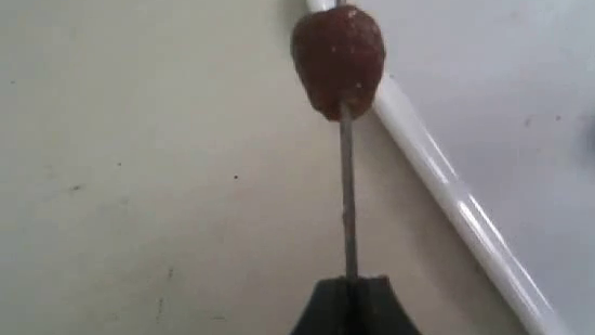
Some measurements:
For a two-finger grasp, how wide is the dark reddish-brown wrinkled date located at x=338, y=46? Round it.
0.02 m
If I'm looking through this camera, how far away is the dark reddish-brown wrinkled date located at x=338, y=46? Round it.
0.11 m
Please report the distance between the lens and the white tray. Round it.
0.28 m
